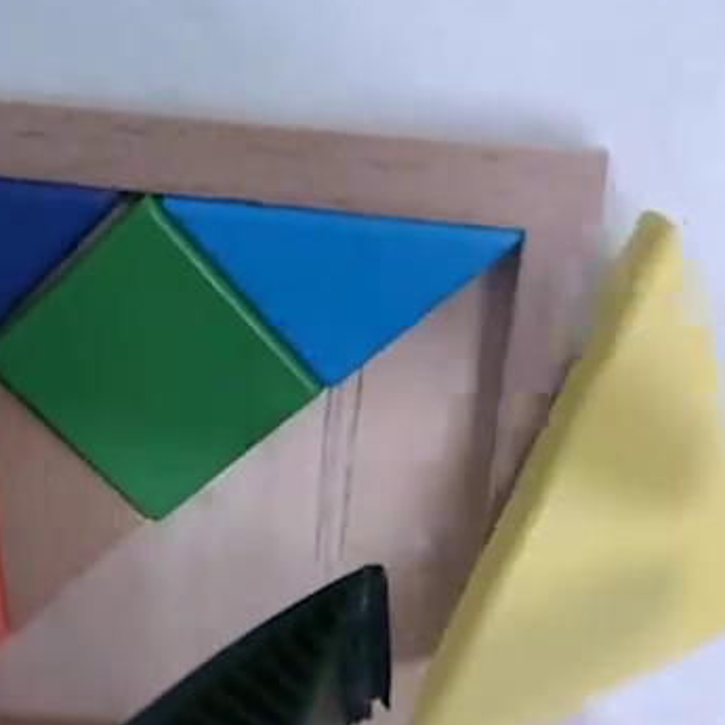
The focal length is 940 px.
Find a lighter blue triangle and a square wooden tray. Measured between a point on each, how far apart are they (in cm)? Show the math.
Lighter blue triangle: pixel (328, 270), depth ≈ 13.0 cm
Square wooden tray: pixel (557, 270), depth ≈ 13.1 cm
Offset in the image plane ≈ 3.2 cm
Depth offset = 13.1 - 13.0 = 0.1 cm
Total distance = √(offset in the image plane² + depth offset²) = √(3.2² + 0.1²) = 3.2 cm
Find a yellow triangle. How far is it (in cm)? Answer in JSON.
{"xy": [614, 524], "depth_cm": 14.8}
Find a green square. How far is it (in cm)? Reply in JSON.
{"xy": [141, 356], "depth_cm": 13.5}
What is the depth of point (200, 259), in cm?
13.0
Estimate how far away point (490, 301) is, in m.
0.134
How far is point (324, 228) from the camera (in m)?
0.127
